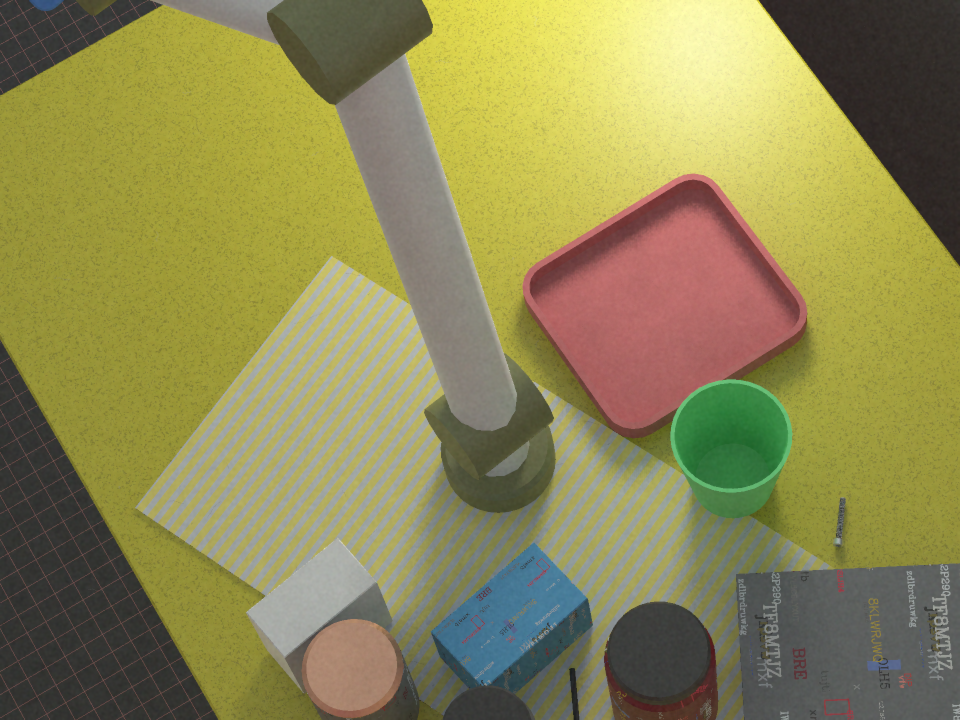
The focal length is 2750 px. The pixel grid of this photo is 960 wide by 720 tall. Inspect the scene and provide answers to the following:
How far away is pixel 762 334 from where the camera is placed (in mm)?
2173

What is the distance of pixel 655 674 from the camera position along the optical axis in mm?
1929

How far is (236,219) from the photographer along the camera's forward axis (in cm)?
226.1

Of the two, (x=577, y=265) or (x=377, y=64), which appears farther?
(x=577, y=265)

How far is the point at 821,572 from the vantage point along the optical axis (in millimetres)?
2063

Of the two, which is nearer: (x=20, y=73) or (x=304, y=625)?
(x=304, y=625)

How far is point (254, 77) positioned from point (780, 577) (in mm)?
627

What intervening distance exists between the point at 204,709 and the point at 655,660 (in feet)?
3.582

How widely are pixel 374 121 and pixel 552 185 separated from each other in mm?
599

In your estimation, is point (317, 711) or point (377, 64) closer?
point (377, 64)

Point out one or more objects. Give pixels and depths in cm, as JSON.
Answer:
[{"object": "box", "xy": [514, 624], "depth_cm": 203.0}, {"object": "bolt", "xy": [840, 523], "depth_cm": 210.3}]

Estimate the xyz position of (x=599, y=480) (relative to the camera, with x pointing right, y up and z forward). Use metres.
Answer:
(0.093, -0.094, 2.139)

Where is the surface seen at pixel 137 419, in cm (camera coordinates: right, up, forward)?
(-27.3, -4.8, 219.9)

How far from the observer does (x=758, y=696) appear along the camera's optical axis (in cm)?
203.0

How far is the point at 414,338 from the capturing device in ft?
7.223

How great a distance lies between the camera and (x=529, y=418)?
204.1cm

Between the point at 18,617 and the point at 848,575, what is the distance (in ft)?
3.994

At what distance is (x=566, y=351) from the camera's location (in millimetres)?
2165
